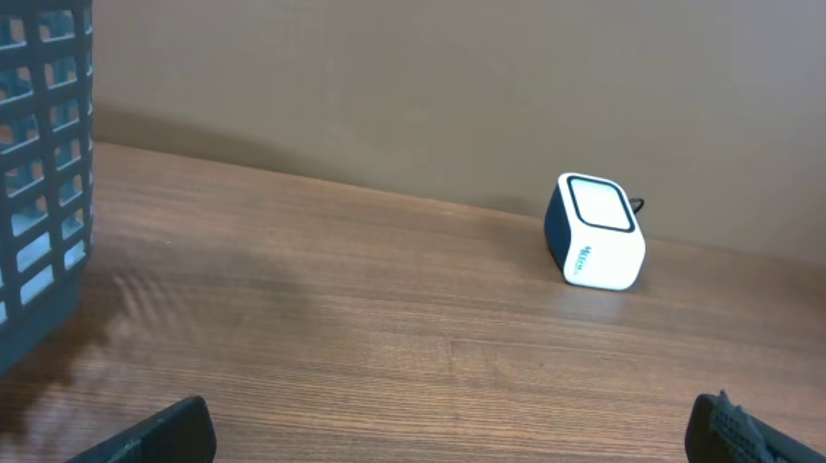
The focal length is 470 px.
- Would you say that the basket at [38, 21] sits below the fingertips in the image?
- No.
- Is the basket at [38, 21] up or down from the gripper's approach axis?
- Up.
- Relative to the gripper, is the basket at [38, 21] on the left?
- Yes.
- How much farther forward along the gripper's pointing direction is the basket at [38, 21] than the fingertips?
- Approximately 173 mm.
